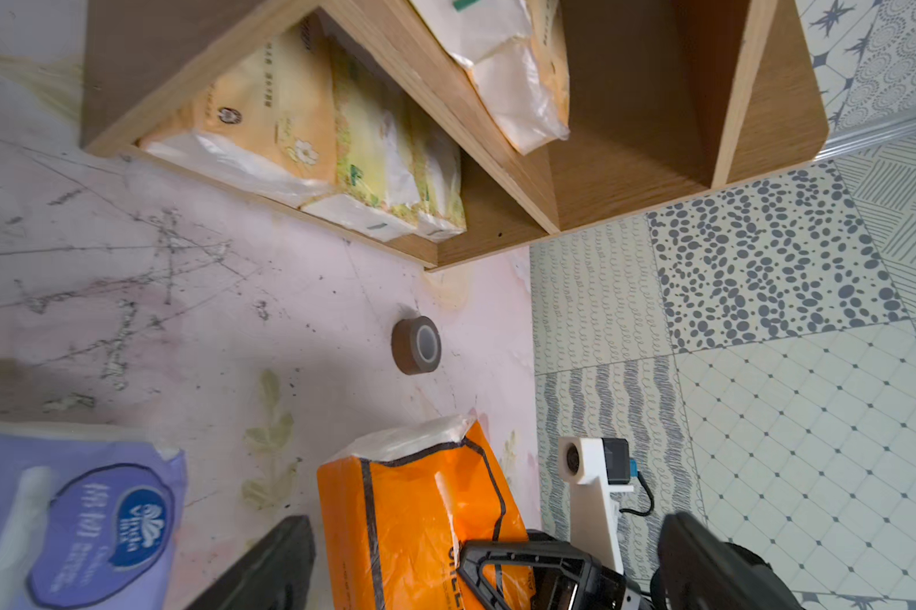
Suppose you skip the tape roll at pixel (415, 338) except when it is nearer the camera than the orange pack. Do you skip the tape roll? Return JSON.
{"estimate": "yes"}

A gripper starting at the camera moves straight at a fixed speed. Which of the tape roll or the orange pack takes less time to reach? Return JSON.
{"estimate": "the orange pack"}

